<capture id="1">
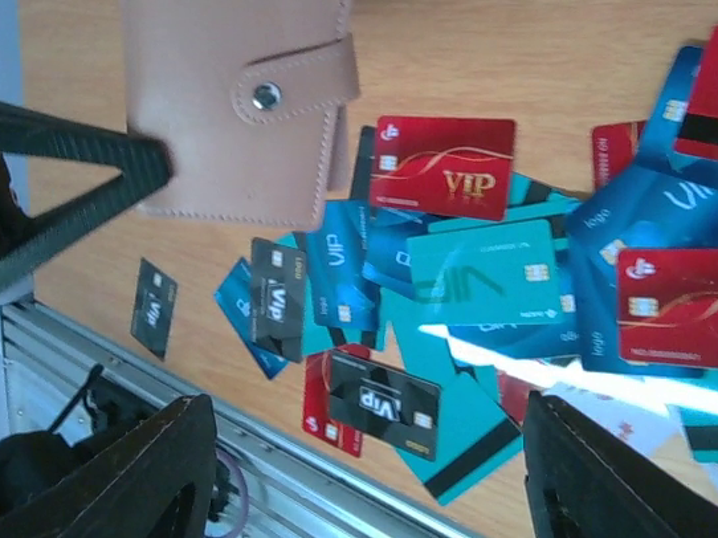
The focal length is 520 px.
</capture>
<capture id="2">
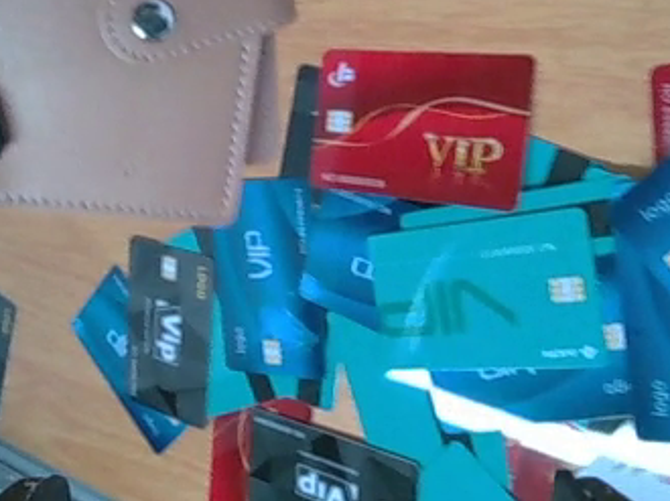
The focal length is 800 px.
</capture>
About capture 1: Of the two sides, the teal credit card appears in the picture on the right.
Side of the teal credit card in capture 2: right.
